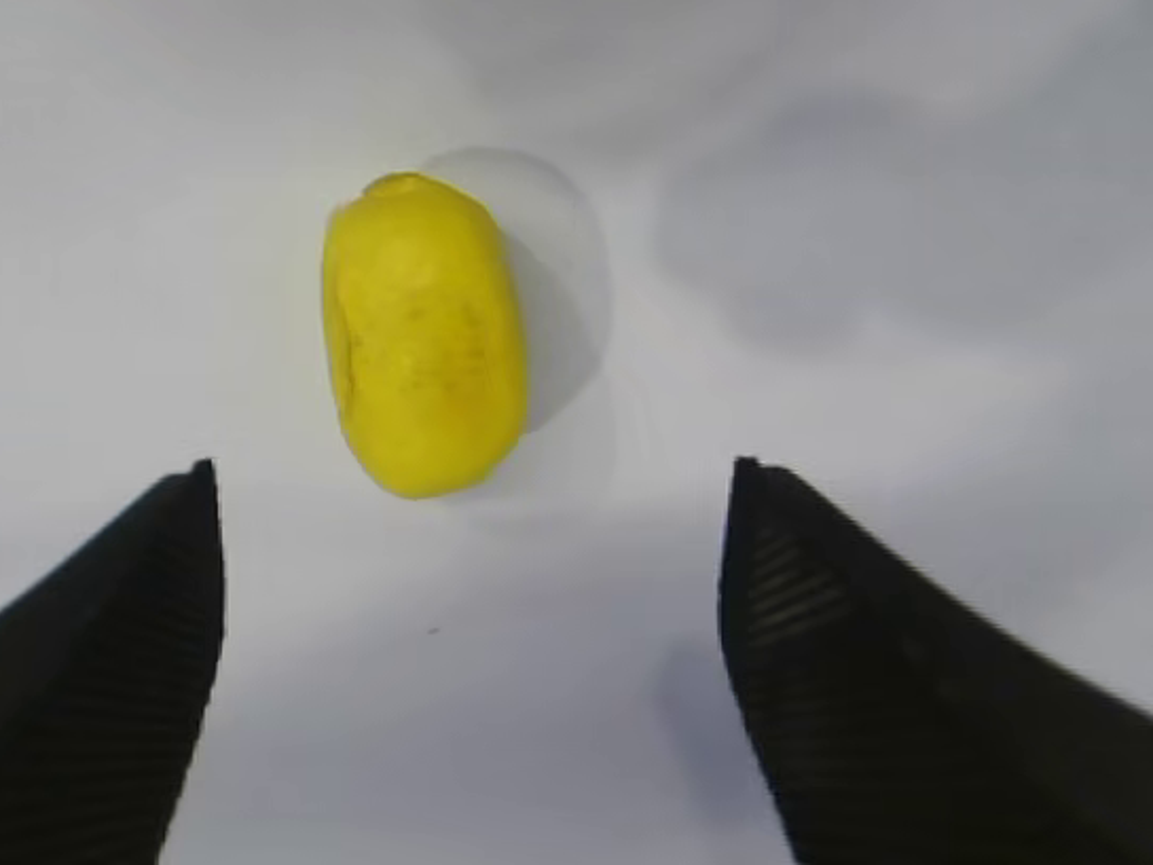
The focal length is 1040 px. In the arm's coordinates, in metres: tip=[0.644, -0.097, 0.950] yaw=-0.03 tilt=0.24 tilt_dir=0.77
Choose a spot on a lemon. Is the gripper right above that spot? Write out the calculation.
Lemon: at (426, 339)
Going straight down, the gripper lands at: (391, 343)
Offset right in the image ≈ 0.007 m
Offset up in the image ≈ 0.000 m
Image right, in the arm's axes = (cos(yaw), sin(yaw)) = (cos(-0.03), sin(-0.03)) = (1.000, -0.030)
Image up, in the arm's axes = (-sin(yaw), cos(yaw)) = (0.030, 1.000)
Move = offset right * image right + offset up * image up = 0.007 * (1.000, -0.030) + 0.000 * (0.030, 1.000) = (0.007, 0.000) m
New position = tip + move = (0.644, -0.097) + (0.007, 0.000) = (0.651, -0.097) m
Length of the move = sqrt(0.007^2 + 0.000^2) = 0.007 m
Lined up (within 0.02 m)? 0.007 < 0.02, so yes
